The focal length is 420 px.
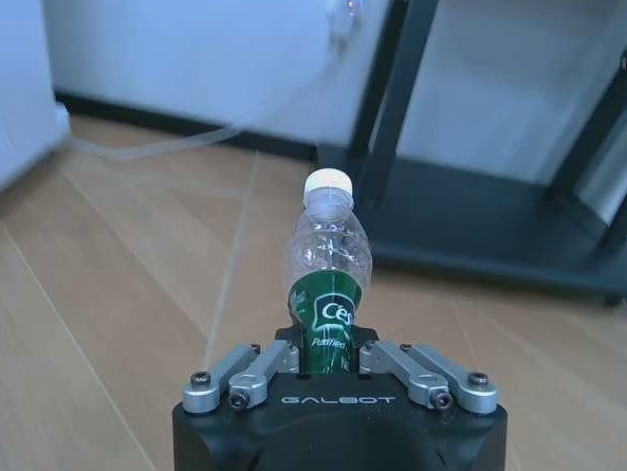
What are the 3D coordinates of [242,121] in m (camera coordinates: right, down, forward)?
(-0.167, -0.269, 0.975)

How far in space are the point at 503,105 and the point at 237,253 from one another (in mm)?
704

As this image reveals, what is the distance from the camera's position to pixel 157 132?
974 mm

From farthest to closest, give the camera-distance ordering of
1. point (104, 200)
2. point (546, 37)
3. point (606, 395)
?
point (546, 37) → point (104, 200) → point (606, 395)

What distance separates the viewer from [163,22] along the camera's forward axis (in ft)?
2.83

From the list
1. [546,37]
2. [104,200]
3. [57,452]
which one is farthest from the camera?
[546,37]

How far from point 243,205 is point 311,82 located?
0.33m

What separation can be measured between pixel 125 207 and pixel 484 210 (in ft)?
2.30

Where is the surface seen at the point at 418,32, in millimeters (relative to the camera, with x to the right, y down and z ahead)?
(158, -307, 632)

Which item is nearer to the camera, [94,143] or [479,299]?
[479,299]

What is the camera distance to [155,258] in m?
0.64

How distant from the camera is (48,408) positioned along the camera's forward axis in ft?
1.35

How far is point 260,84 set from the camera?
3.053 feet

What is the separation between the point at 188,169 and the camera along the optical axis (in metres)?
0.89

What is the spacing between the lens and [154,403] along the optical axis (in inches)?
17.34

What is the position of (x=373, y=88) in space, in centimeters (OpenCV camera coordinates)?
(12.4, -30.4, 86.2)

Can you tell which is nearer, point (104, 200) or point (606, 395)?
point (606, 395)

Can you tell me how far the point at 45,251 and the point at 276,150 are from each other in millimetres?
560

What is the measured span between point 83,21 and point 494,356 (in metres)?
1.02

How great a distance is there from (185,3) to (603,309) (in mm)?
1031

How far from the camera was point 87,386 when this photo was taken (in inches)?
17.27

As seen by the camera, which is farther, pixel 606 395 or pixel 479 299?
pixel 479 299

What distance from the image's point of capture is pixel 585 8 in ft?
2.80
